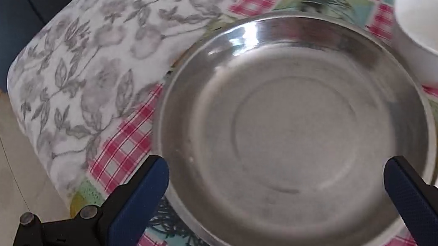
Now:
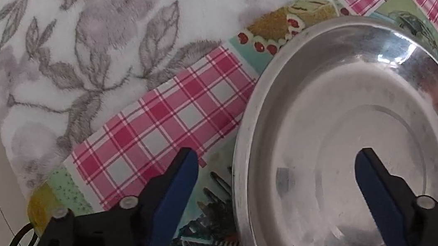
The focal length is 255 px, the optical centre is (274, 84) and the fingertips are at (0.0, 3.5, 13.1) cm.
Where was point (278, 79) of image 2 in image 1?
[170, 96]
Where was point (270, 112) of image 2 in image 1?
[174, 116]
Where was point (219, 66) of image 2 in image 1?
[159, 95]
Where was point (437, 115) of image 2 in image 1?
[353, 61]
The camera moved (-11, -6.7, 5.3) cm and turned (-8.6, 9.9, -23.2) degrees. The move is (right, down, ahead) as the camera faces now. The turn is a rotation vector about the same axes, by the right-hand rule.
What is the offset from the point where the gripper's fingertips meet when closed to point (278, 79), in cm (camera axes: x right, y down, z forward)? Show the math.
Same point in image 1: (170, 96)
Lens distortion: small
With the camera's turn undone = (170, 96) rotated by (8.6, -9.9, 23.2) degrees = (125, 2)
Parallax in x = 125 - 278 = -153 px
Pixels from centre = 125 - 274 = -149 px
Depth = (focal length * move right - pixels from centre * move ahead) / parallax = (255 * (-11) - (-149) * 5.3) / (-153) = (-2805 - (-789.7)) / (-153) = -2015.3 / (-153) = 13.2 cm
Right of the camera = (x - centre x) * depth / focal length = (278 - 274) * 13.2 / 255 = 0.2 cm
Down from the camera = (y - centre y) * depth / focal length = (79 - 84) * 13.2 / 255 = -0.3 cm
From the fingertips = (right, down, depth) - fingertips = (0.2, -0.3, 13.2) - (0.0, 3.5, 13.1) = (0.2, -3.8, 0.1) cm
Between the fingers? no
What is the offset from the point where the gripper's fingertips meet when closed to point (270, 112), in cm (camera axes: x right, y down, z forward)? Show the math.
Same point in image 1: (174, 116)
Lens distortion: small
With the camera's turn undone = (174, 116) rotated by (8.6, -9.9, 23.2) degrees = (122, 24)
Parallax in x = 122 - 270 = -148 px
Pixels from centre = 122 - 274 = -152 px
Depth = (focal length * move right - pixels from centre * move ahead) / parallax = (255 * (-11) - (-152) * 5.3) / (-148) = (-2805 - (-805.6)) / (-148) = -1999.4 / (-148) = 13.5 cm
Right of the camera = (x - centre x) * depth / focal length = (270 - 274) * 13.5 / 255 = -0.2 cm
Down from the camera = (y - centre y) * depth / focal length = (112 - 84) * 13.5 / 255 = 1.5 cm
From the fingertips = (right, down, depth) - fingertips = (-0.2, 1.5, 13.5) - (0.0, 3.5, 13.1) = (-0.2, -2.0, 0.4) cm
Between the fingers? no
